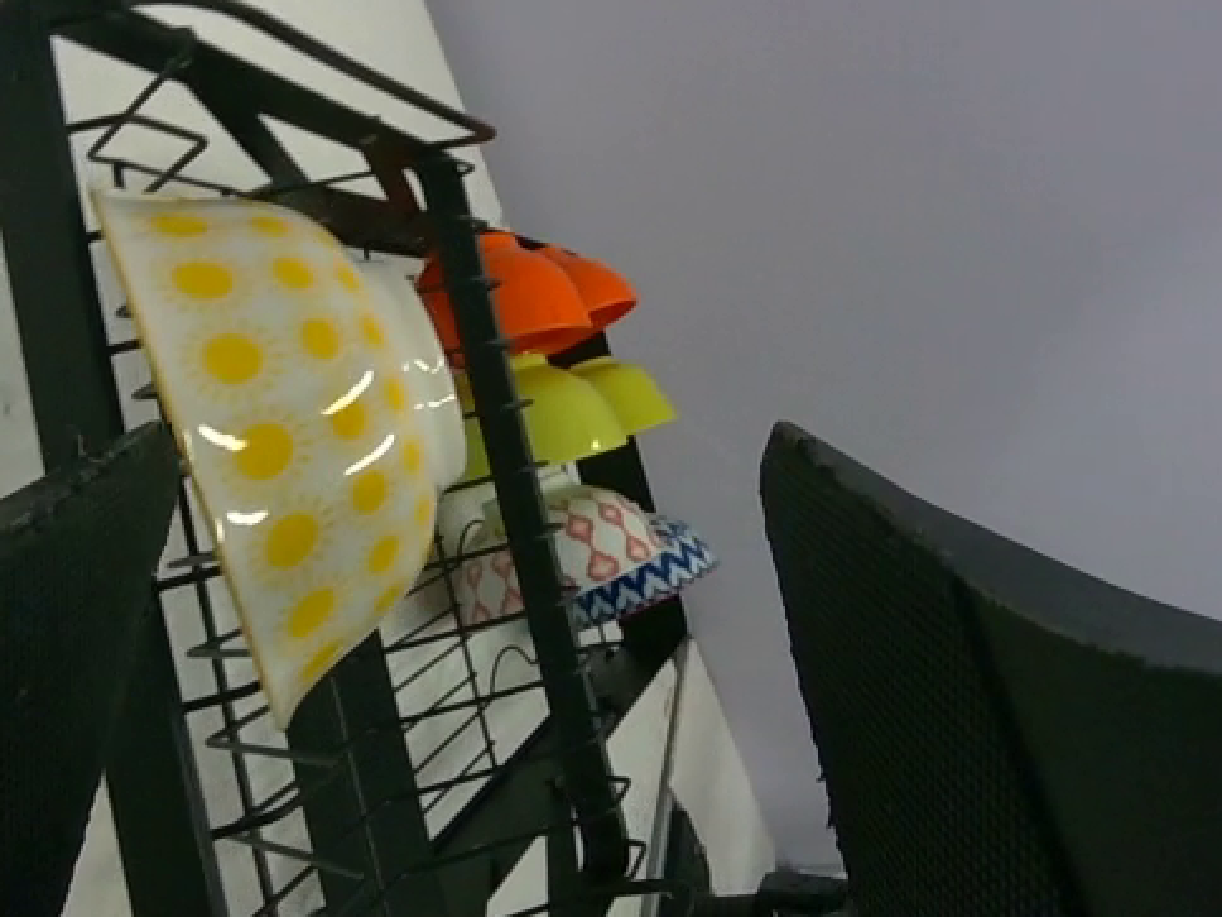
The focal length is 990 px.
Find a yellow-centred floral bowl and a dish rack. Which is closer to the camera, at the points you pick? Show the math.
Yellow-centred floral bowl: at (273, 352), depth ≈ 16.9 cm
Dish rack: at (329, 819), depth ≈ 33.1 cm
Compare the depths: 16.9 < 33.1
Closer to the camera: yellow-centred floral bowl
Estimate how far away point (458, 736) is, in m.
0.497
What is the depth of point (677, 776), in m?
0.818
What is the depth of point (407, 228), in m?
0.383
